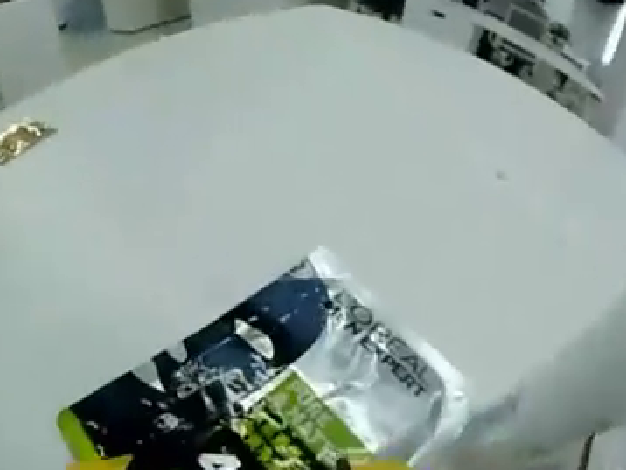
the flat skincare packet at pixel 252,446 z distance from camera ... 12 centimeters.
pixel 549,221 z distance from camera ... 29 centimeters.
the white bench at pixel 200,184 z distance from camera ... 23 centimeters.
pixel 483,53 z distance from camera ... 327 centimeters.
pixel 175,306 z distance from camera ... 16 centimeters.
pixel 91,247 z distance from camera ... 18 centimeters.
